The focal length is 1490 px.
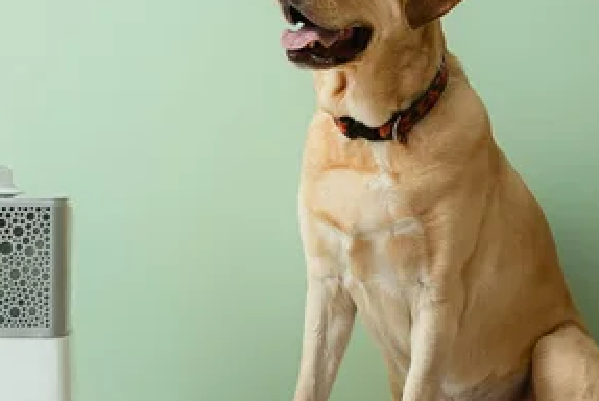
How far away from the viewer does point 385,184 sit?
247 centimetres

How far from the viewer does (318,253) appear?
2.55m

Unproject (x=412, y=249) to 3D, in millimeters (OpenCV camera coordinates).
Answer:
(188, 82, 2491)

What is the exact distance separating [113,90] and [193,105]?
6.2 inches

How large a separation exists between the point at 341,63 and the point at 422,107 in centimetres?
17

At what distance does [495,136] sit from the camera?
295 centimetres

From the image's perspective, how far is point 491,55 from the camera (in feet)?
9.65

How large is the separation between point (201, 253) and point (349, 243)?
1.70 feet

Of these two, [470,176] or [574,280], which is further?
[574,280]

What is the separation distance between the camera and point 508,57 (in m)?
2.94

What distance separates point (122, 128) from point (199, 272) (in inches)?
12.7

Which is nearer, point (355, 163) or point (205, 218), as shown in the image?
point (355, 163)

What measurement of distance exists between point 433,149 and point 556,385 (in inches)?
19.3

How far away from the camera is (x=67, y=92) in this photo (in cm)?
292

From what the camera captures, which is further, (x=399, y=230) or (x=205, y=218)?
(x=205, y=218)

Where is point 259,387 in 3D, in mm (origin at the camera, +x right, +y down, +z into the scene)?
(-78, 365, 2930)

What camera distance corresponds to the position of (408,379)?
2.50 metres

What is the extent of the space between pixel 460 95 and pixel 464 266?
0.29 m

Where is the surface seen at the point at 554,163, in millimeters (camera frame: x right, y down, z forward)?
(507, -73, 2959)

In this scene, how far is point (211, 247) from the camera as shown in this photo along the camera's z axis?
294 cm

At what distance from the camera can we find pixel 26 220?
247cm
